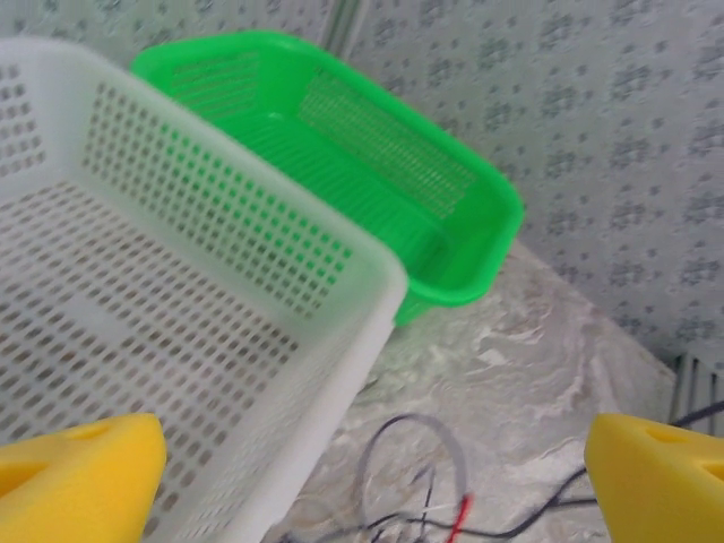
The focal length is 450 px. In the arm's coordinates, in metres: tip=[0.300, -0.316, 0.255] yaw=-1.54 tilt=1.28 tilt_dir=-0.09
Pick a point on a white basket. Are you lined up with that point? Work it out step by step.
White basket: pixel (179, 285)
Going straight down, the gripper lands: below the image
Gap right in the image ≈ -0.083 m
Gap up in the image ≈ 0.210 m
Image right, in the arm's axes = (cos(yaw), sin(yaw)) = (cos(-1.54), sin(-1.54)) = (0.031, -1.000)
Image up, in the arm's axes = (-sin(yaw), cos(yaw)) = (1.000, 0.031)
Move = gap right · image right + gap up · image up = -0.083 · (0.031, -1.000) + 0.210 · (1.000, 0.031) = (0.207, 0.090) m
New position = tip + move = (0.300, -0.316) + (0.207, 0.090) = (0.507, -0.226) m
Length of the move = √(0.207² + 0.090²) = 0.226 m
Lined up (within 0.02 m)? 0.226 ≥ 0.02, so no
